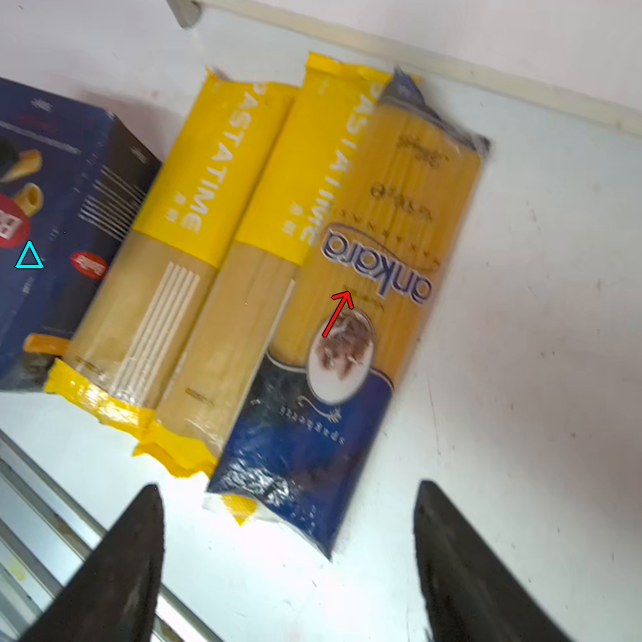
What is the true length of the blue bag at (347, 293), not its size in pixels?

About 10.3 in, I think.

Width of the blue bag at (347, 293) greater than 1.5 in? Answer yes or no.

Yes

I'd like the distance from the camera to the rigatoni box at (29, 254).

I'd estimate 11.4 in.

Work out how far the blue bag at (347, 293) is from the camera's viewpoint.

About 10.5 in from the camera.

